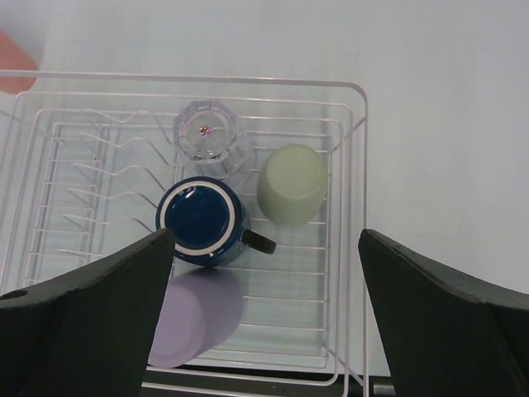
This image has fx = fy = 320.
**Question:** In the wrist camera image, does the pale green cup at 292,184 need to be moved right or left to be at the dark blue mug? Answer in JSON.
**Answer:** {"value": "left"}

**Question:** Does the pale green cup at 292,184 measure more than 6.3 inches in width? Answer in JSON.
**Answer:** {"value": false}

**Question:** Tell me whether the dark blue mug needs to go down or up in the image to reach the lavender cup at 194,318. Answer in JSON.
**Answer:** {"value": "down"}

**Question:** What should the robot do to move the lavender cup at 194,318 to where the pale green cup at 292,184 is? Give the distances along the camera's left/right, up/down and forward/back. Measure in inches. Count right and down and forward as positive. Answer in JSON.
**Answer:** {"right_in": 3.0, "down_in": -4.0, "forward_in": 1.8}

